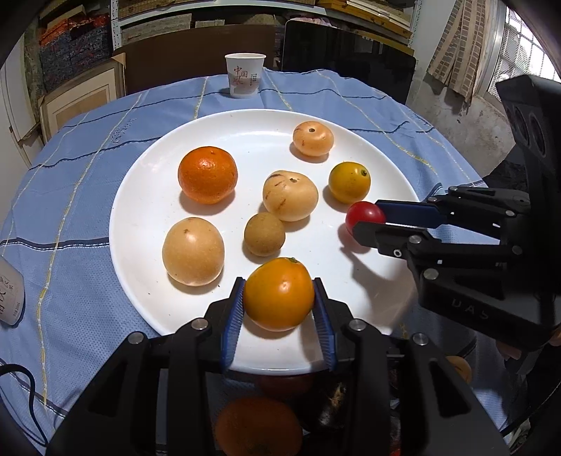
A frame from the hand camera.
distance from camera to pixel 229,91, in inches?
13.3 in
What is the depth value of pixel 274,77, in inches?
16.6 in
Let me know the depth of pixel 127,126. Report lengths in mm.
265 mm
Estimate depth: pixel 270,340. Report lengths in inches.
4.4 in
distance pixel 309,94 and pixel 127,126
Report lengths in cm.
35.6 cm
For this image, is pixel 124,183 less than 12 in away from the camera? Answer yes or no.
Yes
